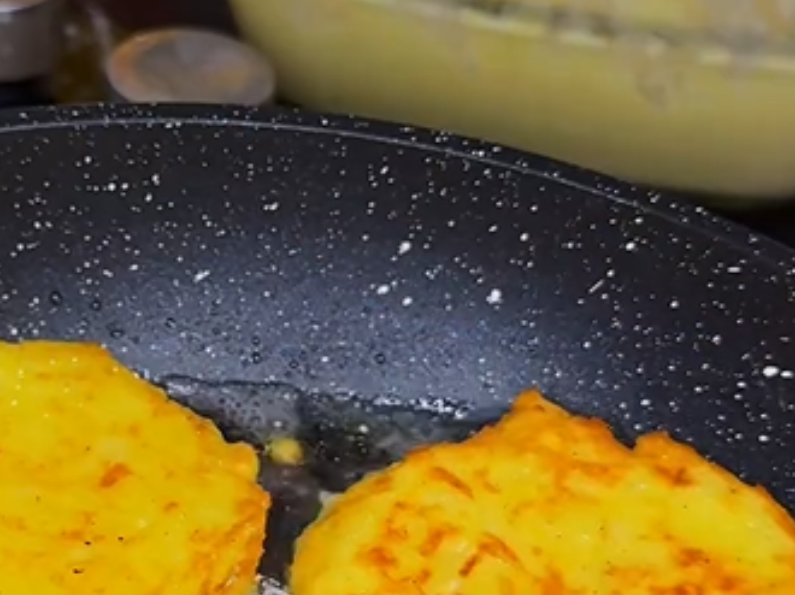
Give the depth of the jar lid at [189, 68] relative to the camera. Answer: around 61.5 cm
What's the 3D distance the jar lid at [189, 68] to the golden potato pancake at [3, 526]? Answer: around 12.6 cm
Give the depth of the golden potato pancake at [3, 526] relative to the camera. Answer: around 53.7 cm
What distance separates pixel [230, 540] from the camera? Answer: around 53.2 cm
Give the depth of pixel [160, 239] relative to the camera. Answer: around 57.9 cm
